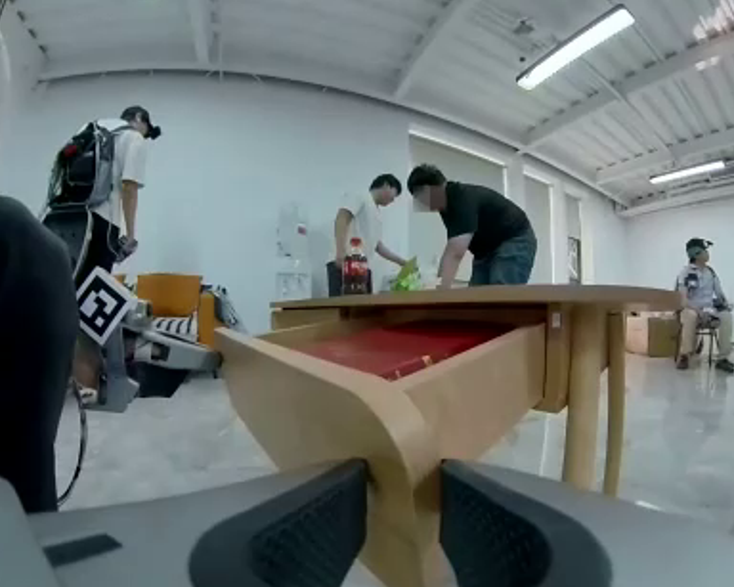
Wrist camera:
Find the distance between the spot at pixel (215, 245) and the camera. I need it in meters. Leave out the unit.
2.40
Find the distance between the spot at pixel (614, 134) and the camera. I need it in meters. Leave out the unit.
2.85
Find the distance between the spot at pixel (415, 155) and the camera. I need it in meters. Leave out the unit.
3.18
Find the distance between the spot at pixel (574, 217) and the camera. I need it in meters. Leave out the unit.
4.15
